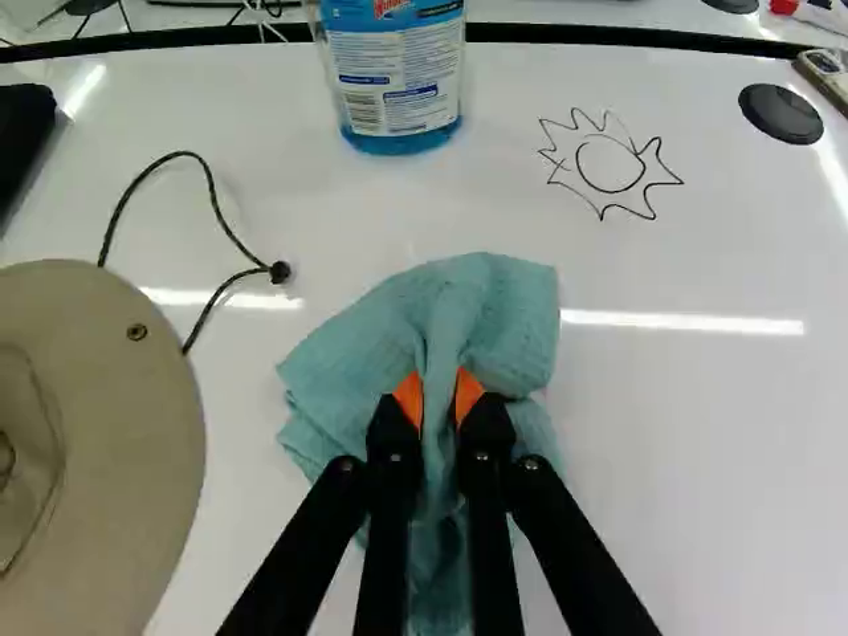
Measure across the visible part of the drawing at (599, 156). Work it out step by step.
True size ≈ 12.3 cm
Opposite edges: (543, 118), (650, 192)
Size in pixels = √((650 - 543)² + (192 - 118)²) = 130 px
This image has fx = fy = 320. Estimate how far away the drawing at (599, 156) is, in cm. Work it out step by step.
Distance = focal length × true size / size in pixels = 320 × 12.3 / 130 = 30.3 cm
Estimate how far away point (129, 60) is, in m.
0.346
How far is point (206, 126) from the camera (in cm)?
30.6
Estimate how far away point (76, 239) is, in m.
0.263
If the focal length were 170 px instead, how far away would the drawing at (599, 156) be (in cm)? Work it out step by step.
Distance = focal length × true size / size in pixels = 170 × 12.3 / 130 = 16.1 cm
